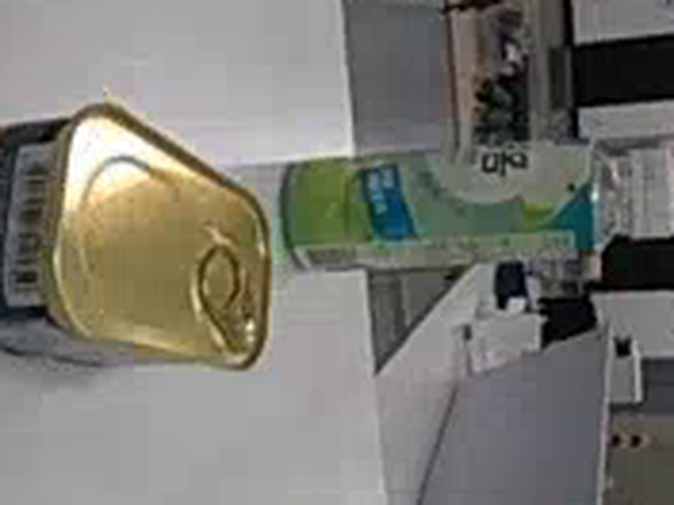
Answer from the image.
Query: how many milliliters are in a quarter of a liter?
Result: 250 milliliters
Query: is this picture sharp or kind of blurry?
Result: it's fairly blurry and low resolution.
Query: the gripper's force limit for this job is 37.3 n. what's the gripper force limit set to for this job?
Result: the gripper force limit is 37.3 n.
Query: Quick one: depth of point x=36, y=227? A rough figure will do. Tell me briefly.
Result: It's about 188mm away.
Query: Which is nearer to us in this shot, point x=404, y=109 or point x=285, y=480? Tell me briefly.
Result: Point x=285, y=480.
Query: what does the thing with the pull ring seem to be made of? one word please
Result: metal
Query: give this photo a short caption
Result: gold-lidded tin and a green can
